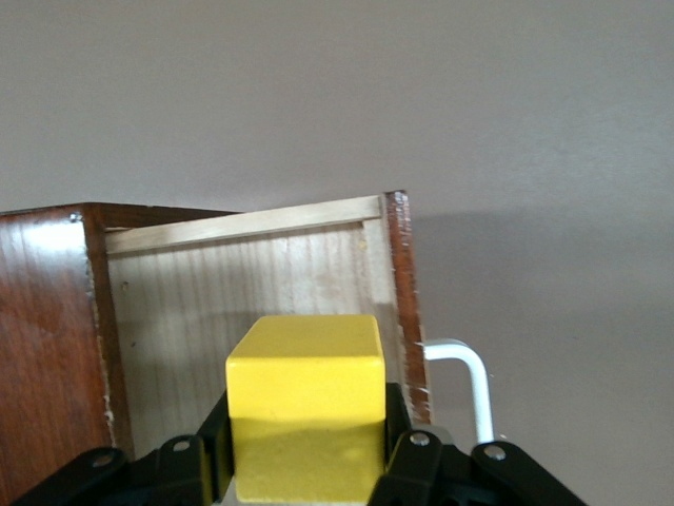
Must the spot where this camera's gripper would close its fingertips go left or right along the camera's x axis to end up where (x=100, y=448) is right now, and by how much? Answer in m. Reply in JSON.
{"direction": "left", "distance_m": 0.053}

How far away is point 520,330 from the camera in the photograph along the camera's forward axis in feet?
1.135

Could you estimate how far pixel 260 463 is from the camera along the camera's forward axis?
0.424 feet

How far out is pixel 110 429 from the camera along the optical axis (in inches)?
6.69

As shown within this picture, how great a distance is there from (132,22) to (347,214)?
327 millimetres

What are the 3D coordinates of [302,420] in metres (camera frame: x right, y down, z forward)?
(-0.012, 0.052, 0.128)

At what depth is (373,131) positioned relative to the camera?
1.142ft

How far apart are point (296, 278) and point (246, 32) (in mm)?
255

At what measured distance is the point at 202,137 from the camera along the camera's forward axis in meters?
0.367

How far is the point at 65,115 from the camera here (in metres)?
0.382

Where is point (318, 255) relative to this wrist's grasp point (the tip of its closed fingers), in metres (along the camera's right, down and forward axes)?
(0.000, -0.059, 0.053)

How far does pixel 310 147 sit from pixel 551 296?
0.793 ft

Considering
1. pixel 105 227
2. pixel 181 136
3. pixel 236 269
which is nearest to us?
pixel 105 227

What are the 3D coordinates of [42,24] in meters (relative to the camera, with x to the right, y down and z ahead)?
(-0.277, -0.214, 0.377)

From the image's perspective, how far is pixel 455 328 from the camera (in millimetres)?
353

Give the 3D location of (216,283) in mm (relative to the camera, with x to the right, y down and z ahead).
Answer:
(-67, 15, 221)

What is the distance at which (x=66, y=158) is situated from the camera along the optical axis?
38.6 centimetres

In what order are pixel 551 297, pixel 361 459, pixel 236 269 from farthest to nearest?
pixel 551 297, pixel 236 269, pixel 361 459

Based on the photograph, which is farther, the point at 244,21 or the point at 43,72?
the point at 43,72

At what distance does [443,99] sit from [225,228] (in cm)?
23.6

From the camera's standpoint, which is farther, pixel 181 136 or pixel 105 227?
pixel 181 136

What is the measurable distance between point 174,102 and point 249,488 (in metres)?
0.342

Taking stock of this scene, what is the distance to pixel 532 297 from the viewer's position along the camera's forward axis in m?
0.343

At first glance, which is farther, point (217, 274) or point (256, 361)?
point (217, 274)

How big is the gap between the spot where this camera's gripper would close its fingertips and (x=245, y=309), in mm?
77

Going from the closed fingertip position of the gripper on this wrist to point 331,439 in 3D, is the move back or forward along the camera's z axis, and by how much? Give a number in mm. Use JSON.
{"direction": "back", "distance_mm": 36}

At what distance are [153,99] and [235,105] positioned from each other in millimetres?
79
